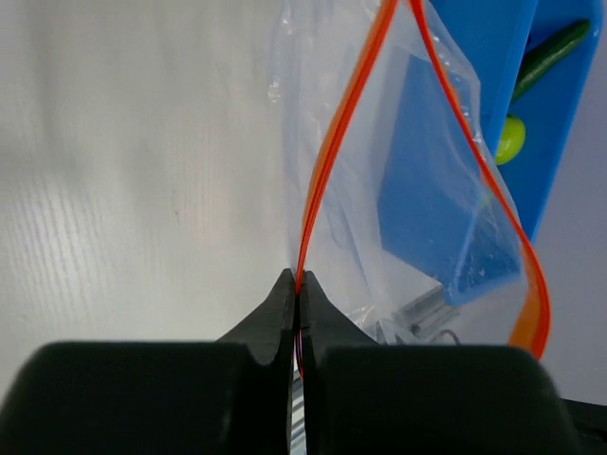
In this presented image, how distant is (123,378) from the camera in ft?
0.102

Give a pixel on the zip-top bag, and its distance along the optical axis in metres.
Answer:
(398,190), 0.436 metres

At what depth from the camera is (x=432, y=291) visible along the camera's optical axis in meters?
0.676

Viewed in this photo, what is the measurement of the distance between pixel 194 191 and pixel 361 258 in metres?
0.255

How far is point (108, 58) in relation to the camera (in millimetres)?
215

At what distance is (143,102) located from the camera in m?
0.236

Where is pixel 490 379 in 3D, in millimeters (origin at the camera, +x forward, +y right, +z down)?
(31, 16, 13)

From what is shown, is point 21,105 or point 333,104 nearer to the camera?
point 21,105

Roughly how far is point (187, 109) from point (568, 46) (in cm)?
54.2

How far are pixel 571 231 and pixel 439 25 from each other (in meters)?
0.466

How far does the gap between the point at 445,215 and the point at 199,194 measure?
24.9cm

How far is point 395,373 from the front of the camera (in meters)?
0.031

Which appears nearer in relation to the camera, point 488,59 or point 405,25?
point 488,59

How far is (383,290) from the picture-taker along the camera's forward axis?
1.767ft

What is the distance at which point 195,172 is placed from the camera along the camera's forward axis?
0.275 metres

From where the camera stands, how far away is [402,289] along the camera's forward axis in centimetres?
58.3

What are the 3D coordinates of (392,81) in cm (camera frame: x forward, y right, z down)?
(41.4, 9.8, -16.8)

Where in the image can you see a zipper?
(327, 161)

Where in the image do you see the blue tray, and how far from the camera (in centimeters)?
(569, 105), 53.3 centimeters

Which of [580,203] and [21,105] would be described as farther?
[580,203]
